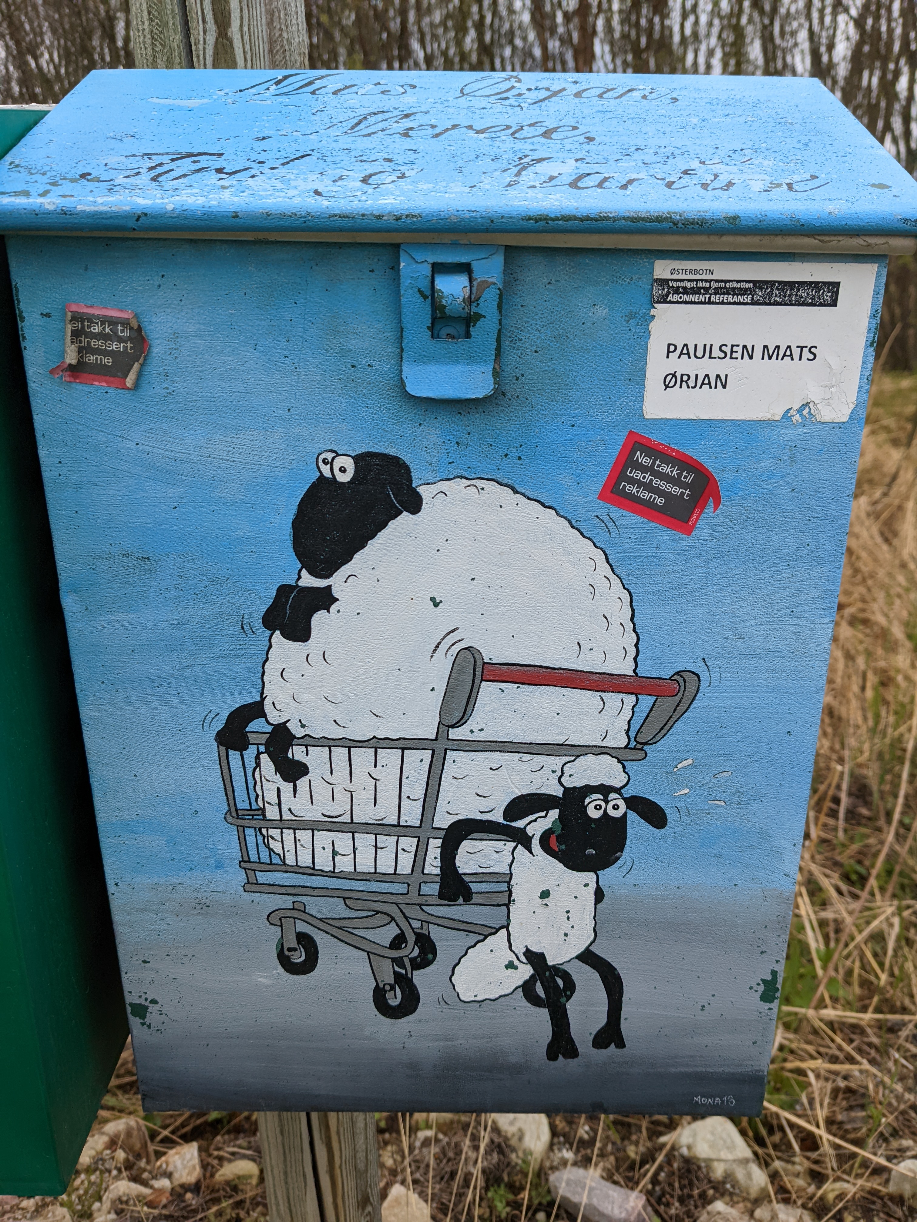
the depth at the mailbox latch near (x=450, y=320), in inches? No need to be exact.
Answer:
Estimated at 23 in.
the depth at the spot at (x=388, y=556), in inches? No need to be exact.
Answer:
Estimated at 25 in.
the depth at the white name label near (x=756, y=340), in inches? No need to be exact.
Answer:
Estimated at 23 in.
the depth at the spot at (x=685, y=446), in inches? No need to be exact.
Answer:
Estimated at 24 in.
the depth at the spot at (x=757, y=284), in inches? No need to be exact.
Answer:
Estimated at 23 in.
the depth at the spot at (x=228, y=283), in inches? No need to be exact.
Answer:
Estimated at 23 in.
